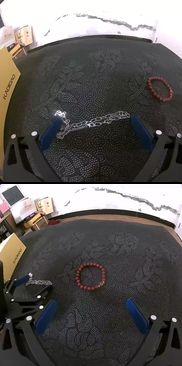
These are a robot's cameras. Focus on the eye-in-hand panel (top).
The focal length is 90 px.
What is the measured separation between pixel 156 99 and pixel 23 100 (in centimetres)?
26.0

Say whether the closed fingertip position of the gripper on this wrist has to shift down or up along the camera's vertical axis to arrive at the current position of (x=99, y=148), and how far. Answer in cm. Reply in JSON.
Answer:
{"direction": "down", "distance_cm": 3.8}

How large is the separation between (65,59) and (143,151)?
24.7cm

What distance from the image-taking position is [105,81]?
0.15 metres

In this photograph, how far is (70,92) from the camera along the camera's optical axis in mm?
142

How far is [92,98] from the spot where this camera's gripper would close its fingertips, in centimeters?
2.3

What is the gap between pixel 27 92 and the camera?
0.15 meters

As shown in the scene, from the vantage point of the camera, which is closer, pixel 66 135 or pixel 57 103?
pixel 66 135

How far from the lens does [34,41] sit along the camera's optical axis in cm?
110.9

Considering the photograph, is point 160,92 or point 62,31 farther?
point 62,31

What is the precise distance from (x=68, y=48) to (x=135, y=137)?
0.29m

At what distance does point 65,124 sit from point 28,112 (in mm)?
78

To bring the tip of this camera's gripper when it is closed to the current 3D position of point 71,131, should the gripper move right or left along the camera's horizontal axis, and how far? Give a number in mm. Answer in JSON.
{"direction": "left", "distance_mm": 33}

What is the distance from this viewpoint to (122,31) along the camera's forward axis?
1162mm

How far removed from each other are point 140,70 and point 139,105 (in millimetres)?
91

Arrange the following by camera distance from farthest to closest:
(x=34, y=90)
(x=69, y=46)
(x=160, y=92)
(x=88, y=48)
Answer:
(x=69, y=46) → (x=88, y=48) → (x=34, y=90) → (x=160, y=92)

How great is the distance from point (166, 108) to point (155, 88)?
0.05 meters

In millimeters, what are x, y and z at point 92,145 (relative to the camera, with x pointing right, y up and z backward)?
(1, -69, -93)

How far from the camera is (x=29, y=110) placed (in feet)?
0.41

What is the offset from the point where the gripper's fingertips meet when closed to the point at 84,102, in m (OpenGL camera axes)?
(-0.016, 0.017, 0.000)

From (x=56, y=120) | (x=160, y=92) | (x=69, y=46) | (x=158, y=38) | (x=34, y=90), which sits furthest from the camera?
(x=158, y=38)

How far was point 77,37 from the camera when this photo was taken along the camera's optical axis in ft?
4.03

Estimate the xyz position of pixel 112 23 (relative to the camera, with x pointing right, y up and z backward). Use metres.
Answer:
(0.331, 1.104, -1.050)

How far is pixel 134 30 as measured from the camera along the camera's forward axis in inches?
44.13

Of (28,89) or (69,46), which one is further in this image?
(69,46)

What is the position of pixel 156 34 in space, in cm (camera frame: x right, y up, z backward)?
(123.1, 109.0, -100.1)

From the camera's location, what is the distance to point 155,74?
6.28 inches
